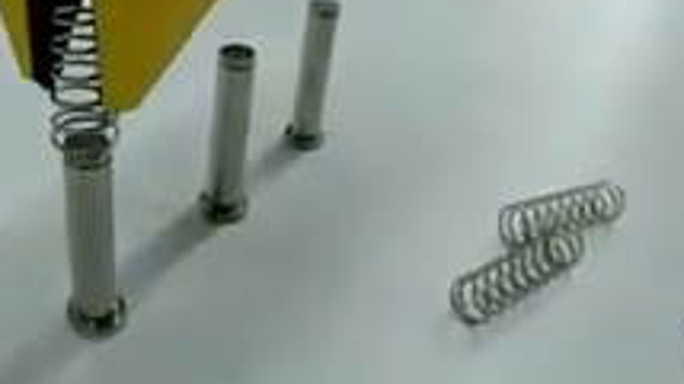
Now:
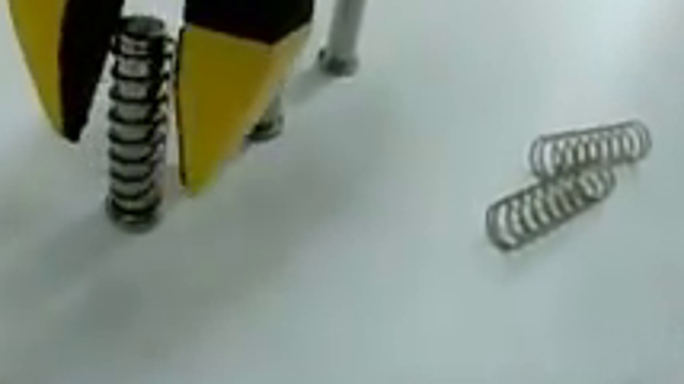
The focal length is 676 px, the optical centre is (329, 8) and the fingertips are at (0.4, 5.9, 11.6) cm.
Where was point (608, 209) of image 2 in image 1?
[581, 273]
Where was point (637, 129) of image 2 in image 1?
[610, 189]
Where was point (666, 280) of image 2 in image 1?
[643, 338]
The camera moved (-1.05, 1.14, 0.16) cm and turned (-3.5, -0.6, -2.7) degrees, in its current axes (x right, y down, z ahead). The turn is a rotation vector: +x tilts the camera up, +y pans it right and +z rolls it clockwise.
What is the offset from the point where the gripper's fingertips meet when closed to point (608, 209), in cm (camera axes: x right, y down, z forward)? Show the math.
Match in image 1: (581, 273)
Lens distortion: large, but it mostly cancels out here
Corrected for the turn = (581, 273) rotated by (3.5, 0.6, 2.7) degrees = (572, 239)
Disparity in x = 572 - 608 = -36 px
Pixels from centre = 572 - 329 = 243 px
Depth = (focal length · move right - pixels from centre · move ahead) / disparity = (676 · (-1.05) - 243 · 0.16) / (-36) = (-709.8 - 38.88) / (-36) = -748.68 / (-36) = 20.8 cm
Right of the camera ≈ 9.5 cm
Down from the camera ≈ 6.8 cm
Offset = (right, down, depth) - fingertips = (9.5, 6.8, 20.8) - (0.4, 5.9, 11.6) = (9.1, 0.9, 9.2) cm
Between the fingers? no
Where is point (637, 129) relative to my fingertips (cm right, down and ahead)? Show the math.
Match in image 1: (610, 189)
Lens distortion: too large to triangulate
Estimated depth ≈ 24.7 cm
Right of the camera ≈ 12.3 cm
Down from the camera ≈ 4.8 cm
Offset = (right, down, depth) - fingertips = (12.3, 4.8, 24.7) - (0.4, 5.9, 11.6) = (11.9, -1.1, 13.1) cm
Between the fingers? no
